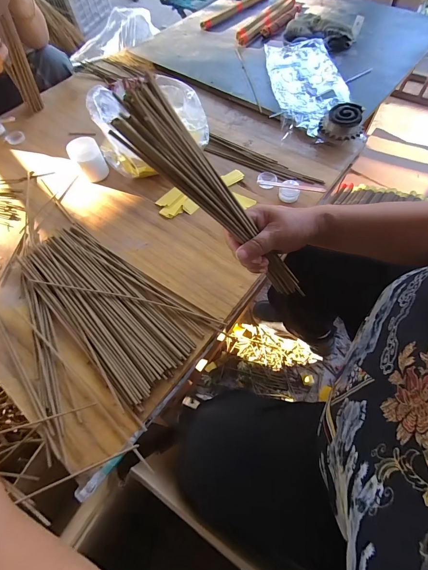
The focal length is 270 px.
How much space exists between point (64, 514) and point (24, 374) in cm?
18.6

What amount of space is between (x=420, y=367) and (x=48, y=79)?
1061mm

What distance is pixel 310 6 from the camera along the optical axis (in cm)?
79.9

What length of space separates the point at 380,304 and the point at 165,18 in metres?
2.345

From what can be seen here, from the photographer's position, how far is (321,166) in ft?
1.768

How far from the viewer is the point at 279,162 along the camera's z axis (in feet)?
1.790

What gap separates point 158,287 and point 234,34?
807mm

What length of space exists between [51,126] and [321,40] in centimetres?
71.9

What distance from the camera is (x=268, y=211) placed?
30.5cm

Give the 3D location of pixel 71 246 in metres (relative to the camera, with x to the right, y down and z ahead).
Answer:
(-0.240, -0.067, 0.468)

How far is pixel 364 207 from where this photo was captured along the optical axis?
13.09 inches

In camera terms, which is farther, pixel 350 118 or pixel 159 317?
pixel 350 118

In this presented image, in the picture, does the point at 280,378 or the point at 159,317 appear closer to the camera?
the point at 159,317

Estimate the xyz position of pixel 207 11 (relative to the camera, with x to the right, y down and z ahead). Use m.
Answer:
(-0.021, -0.873, 0.816)

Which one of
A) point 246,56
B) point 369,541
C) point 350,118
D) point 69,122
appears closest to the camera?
point 369,541

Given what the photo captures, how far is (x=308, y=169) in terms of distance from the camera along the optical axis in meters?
0.536

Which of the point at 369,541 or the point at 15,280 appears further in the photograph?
the point at 15,280

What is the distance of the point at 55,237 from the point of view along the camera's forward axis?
18.94 inches

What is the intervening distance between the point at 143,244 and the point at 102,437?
0.935 feet

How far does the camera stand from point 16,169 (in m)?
0.575

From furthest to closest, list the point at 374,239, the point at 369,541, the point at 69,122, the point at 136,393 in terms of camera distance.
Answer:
the point at 69,122 → the point at 136,393 → the point at 374,239 → the point at 369,541

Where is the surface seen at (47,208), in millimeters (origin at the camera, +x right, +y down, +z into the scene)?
(-316, -147, 521)

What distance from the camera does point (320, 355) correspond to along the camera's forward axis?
2.611ft
